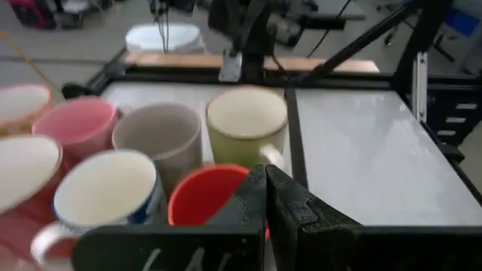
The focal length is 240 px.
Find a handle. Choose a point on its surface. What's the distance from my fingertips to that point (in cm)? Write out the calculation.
Where the fingertips would meet: at (265, 180), depth ≈ 11.0 cm
Handle: at (269, 153), depth ≈ 25.0 cm
Ahead = object depth - fingertip depth = 25.0 - 11.0 = 14.0 cm
Right of the fingertips ≈ 1.8 cm
Down from the fingertips ≈ -0.3 cm
Total distance = sqrt(ahead^2 + right^2 + down^2) = sqrt(14.0^2 + 1.8^2 + (-0.3)^2) = 14.1 cm
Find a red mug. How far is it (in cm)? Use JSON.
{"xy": [205, 190], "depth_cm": 23.2}
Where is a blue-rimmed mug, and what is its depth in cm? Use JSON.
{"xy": [109, 193], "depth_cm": 20.7}
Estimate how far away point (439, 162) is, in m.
0.443
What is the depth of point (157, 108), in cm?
33.2
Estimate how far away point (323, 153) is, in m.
0.457
